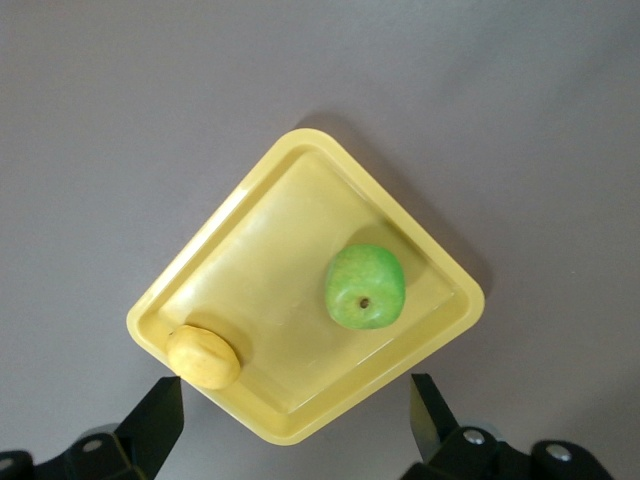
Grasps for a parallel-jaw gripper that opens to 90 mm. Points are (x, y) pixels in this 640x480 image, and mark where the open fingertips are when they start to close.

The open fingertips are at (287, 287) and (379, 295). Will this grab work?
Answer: No

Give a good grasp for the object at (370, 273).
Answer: [[318, 283], [413, 286]]

